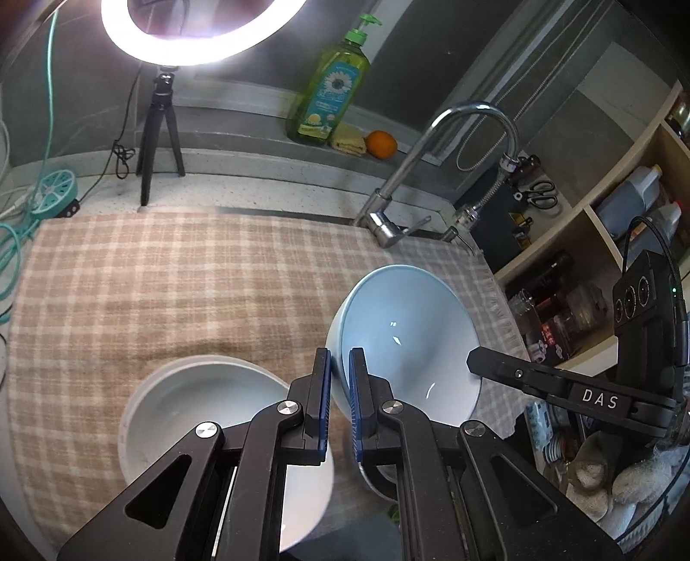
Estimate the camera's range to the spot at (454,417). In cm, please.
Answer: ~14.5 centimetres.
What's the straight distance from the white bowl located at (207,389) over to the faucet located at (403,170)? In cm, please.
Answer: ~39.6 centimetres.
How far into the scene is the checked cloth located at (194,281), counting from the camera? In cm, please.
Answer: ~28.4 centimetres.
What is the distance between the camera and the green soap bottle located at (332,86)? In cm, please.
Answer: ~35.7 centimetres.
